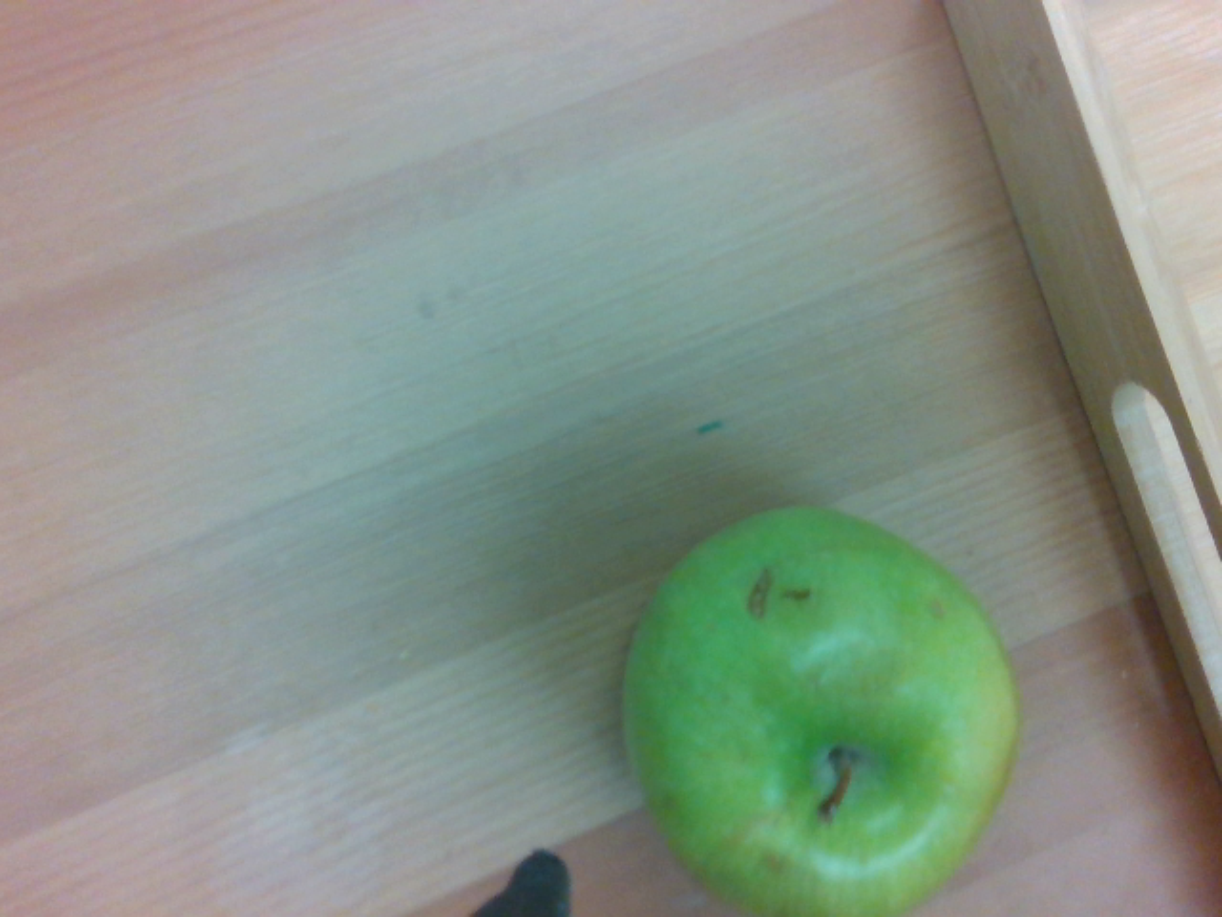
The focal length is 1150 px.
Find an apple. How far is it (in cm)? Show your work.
Location: (821, 709)
Endpoints: (646, 612), (984, 828)
Size in the image = sqrt((984 - 646)^2 + (828 - 612)^2) = 401 px
Physical size ≈ 6.1 cm
Distance = focal length * physical size / size in the image = 1150 * 6.1 / 401 = 17.5 cm
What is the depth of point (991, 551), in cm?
23.3
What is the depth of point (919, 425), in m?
0.233
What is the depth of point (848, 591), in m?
0.179
